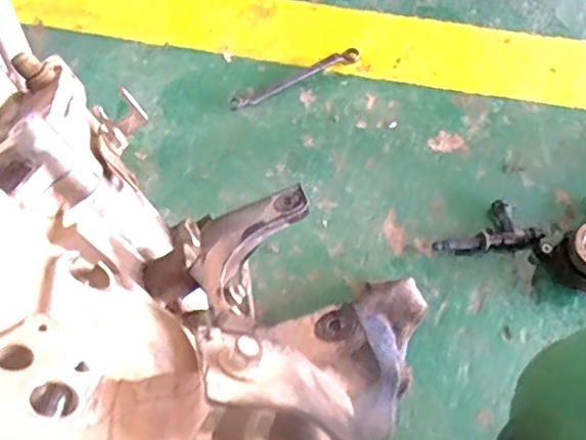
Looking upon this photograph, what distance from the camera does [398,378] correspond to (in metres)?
0.561

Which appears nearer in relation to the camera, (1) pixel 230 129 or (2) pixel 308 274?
(2) pixel 308 274

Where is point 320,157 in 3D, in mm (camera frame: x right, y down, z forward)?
(33, -76, 735)

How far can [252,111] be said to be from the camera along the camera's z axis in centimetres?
75.2

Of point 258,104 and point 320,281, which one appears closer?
point 320,281

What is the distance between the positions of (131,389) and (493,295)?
52.3 centimetres

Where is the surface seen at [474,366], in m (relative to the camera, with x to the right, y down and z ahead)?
(0.186, 0.151, 0.622)

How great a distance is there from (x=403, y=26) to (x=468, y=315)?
1.356 ft

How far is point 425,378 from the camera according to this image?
2.014 ft

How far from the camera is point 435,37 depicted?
824 millimetres

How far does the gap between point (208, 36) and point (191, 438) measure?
2.307 ft

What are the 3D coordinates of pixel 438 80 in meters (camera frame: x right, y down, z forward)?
(0.192, -0.185, 0.803)

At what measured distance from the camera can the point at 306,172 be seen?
0.722 m

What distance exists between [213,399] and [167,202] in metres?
0.530

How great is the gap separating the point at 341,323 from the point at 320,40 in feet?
2.037

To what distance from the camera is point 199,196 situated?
70.0 cm

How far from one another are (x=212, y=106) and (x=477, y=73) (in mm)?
355

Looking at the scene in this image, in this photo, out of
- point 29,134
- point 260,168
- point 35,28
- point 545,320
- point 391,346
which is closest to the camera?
point 29,134

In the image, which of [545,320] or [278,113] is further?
[278,113]

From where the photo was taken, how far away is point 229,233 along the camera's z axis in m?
0.325

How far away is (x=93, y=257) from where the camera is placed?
320 millimetres

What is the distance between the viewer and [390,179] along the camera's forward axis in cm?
71.8

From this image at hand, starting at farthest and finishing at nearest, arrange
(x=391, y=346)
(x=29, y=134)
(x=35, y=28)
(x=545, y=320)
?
(x=35, y=28)
(x=545, y=320)
(x=391, y=346)
(x=29, y=134)
